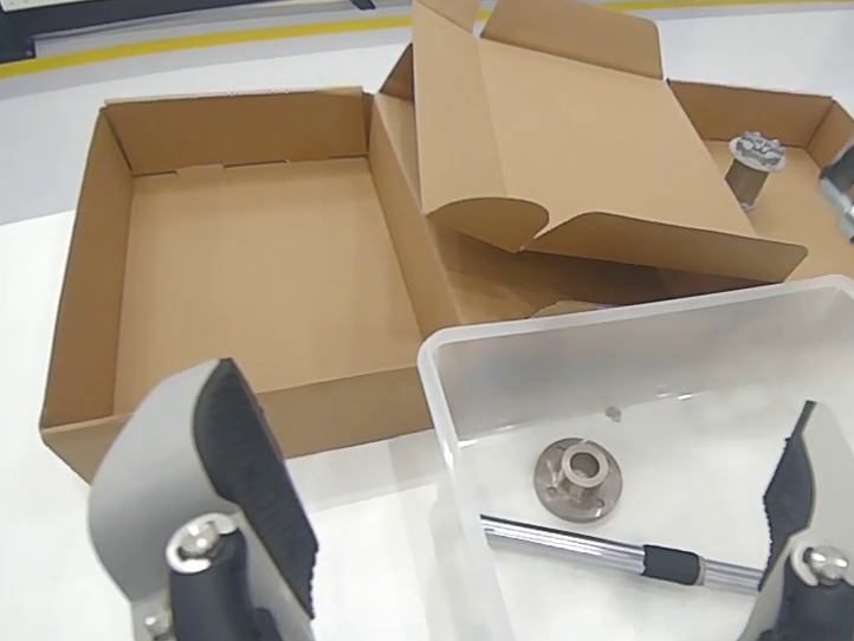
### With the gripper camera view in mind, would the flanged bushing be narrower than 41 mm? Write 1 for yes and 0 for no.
0

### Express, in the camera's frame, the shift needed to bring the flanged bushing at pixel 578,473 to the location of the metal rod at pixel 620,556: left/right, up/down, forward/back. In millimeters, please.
21 mm to the right; 45 mm down; 27 mm back

